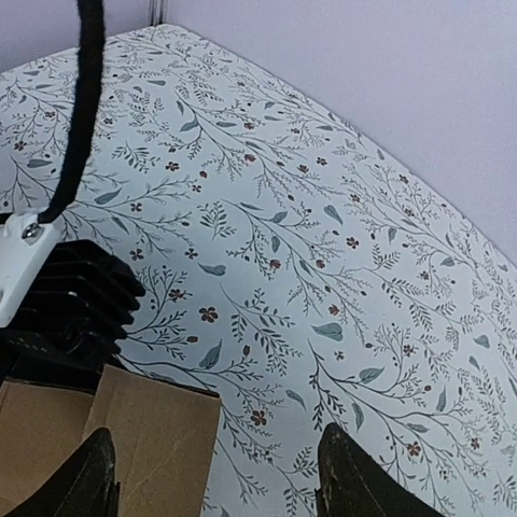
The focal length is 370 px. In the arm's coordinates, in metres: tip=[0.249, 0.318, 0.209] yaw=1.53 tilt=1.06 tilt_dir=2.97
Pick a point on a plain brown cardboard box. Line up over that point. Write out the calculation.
Plain brown cardboard box: pixel (5, 452)
Going straight down, the gripper lands at: (182, 459)
Gap right in the picture ≈ -0.123 m
Gap up in the picture ≈ -0.003 m
Picture right, in the arm's axes = (cos(yaw), sin(yaw)) = (cos(1.53), sin(1.53)) = (0.041, 0.999)
Picture up, in the arm's axes = (-sin(yaw), cos(yaw)) = (-0.999, 0.041)
Move = gap right · picture right + gap up · picture up = -0.123 · (0.041, 0.999) + (-0.003) · (-0.999, 0.041) = (-0.002, -0.123) m
Goal = tip + move = (0.249, 0.318) + (-0.002, -0.123) = (0.247, 0.195) m
Length of the move = √((-0.002)² + (-0.123)²) = 0.123 m
Lined up already (within 0.02 m)? 0.123 ≥ 0.02, so no
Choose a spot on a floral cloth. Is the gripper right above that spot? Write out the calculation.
Floral cloth: pixel (323, 291)
Going straight down, the gripper lands at: (182, 459)
Gap right in the picture ≈ 0.162 m
Gap up in the picture ≈ 0.172 m
Picture right, in the arm's axes = (cos(yaw), sin(yaw)) = (cos(1.53), sin(1.53)) = (0.041, 0.999)
Picture up, in the arm's axes = (-sin(yaw), cos(yaw)) = (-0.999, 0.041)
Move = gap right · picture right + gap up · picture up = 0.162 · (0.041, 0.999) + 0.172 · (-0.999, 0.041) = (-0.165, 0.169) m
Goal = tip + move = (0.249, 0.318) + (-0.165, 0.169) = (0.084, 0.487) m
Length of the move = √((-0.165)² + 0.169²) = 0.236 m
Lined up (within 0.02 m)? 0.236 ≥ 0.02, so no
